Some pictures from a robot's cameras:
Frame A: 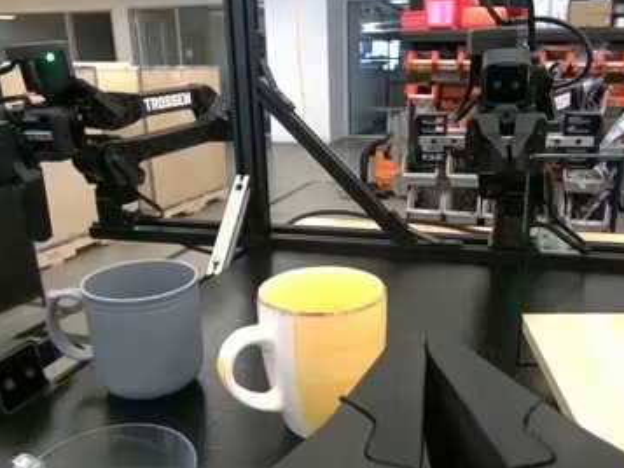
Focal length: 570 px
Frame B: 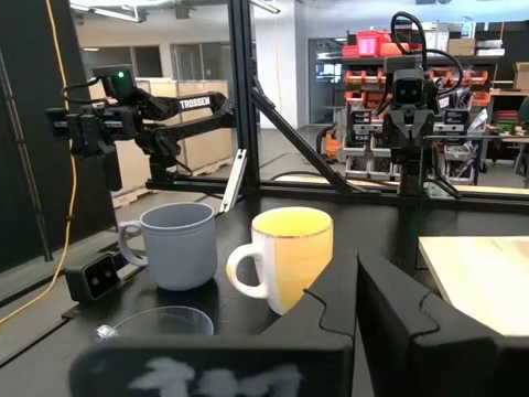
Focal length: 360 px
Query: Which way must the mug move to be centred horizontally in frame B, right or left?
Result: Right.
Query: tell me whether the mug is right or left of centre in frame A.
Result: Left.
